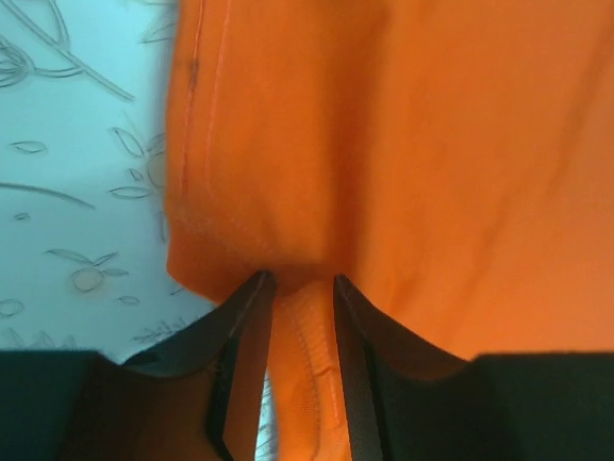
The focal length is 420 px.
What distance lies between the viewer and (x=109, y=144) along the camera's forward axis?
0.11m

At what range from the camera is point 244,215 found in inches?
5.40

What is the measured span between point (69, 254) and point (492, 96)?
0.16 meters

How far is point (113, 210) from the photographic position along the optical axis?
121 mm

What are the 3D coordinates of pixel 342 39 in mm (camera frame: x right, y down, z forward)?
(11, -59, 129)

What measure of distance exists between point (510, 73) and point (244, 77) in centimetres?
10.6

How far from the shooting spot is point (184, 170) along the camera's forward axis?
124mm

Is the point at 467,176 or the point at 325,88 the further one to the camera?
the point at 467,176

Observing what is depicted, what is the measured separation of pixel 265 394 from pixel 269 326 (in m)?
0.04

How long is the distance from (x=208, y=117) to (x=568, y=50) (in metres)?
0.15

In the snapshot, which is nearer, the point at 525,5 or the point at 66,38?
the point at 66,38

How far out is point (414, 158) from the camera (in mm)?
157

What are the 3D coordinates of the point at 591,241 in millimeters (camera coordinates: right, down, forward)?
(152, 6, 223)

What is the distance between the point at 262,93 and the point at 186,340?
0.255 ft

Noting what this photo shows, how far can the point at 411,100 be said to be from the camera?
147 millimetres

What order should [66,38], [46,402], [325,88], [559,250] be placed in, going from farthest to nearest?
[559,250] > [325,88] > [66,38] > [46,402]

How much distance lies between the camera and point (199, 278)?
5.46 inches

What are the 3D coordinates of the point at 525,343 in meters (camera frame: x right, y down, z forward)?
(0.122, 0.063, 0.234)

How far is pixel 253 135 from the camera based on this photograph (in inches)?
5.13

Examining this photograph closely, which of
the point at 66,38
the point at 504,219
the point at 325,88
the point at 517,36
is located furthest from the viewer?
the point at 504,219

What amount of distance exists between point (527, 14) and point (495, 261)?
4.08 inches

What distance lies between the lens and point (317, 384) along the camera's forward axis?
17.4 centimetres
